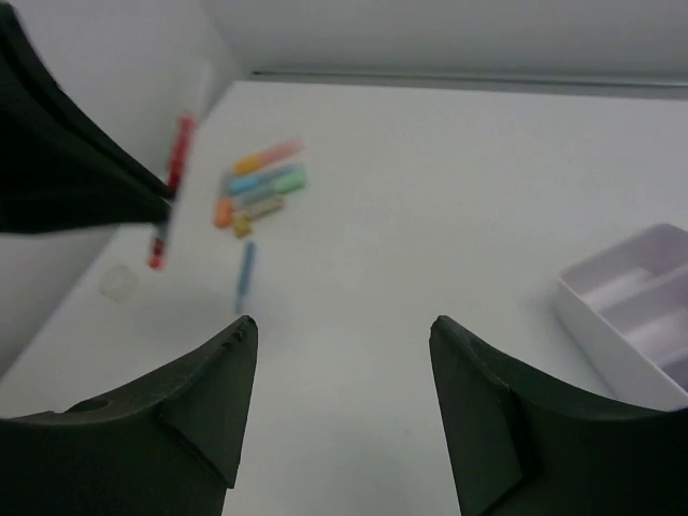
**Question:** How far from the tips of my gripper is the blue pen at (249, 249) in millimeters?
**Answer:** approximately 432 mm

